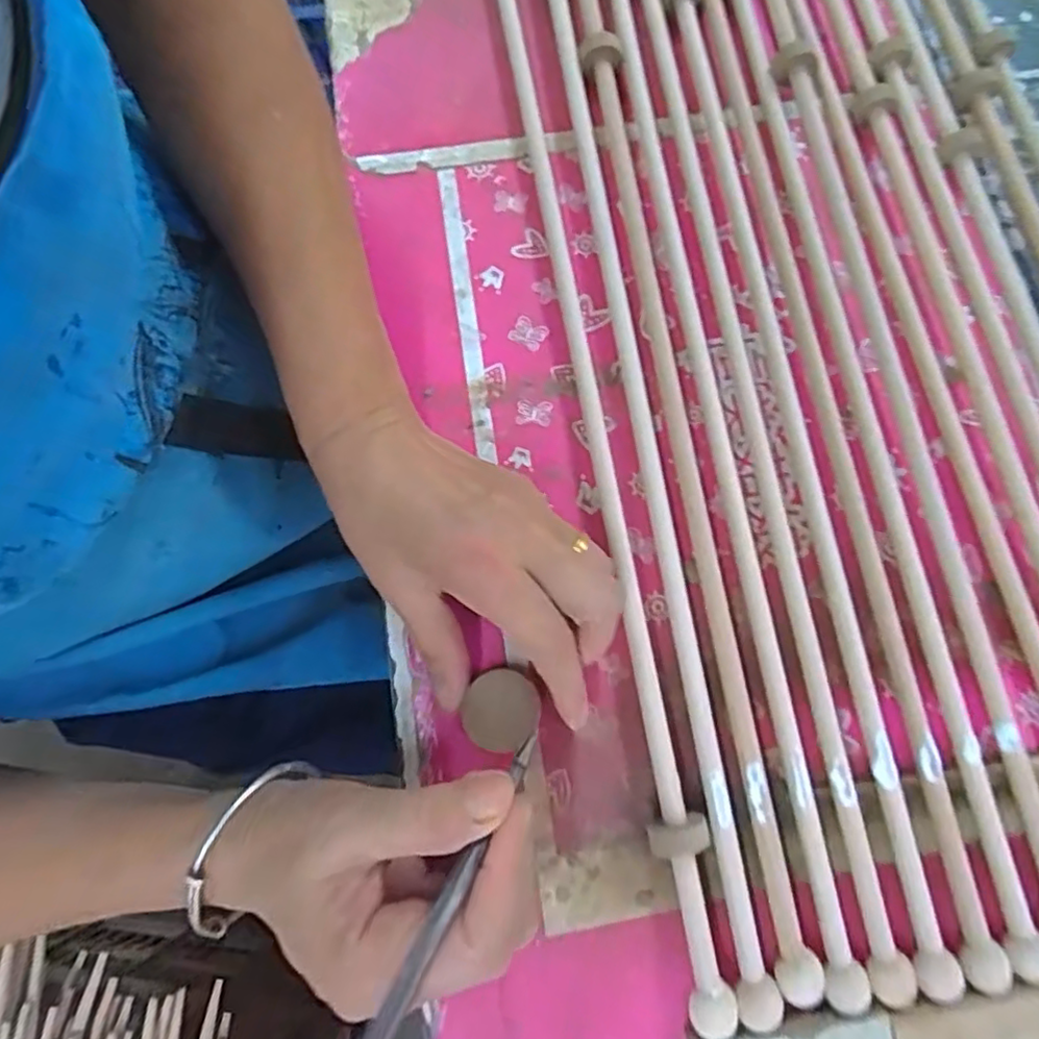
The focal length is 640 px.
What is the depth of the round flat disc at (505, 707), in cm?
29.3
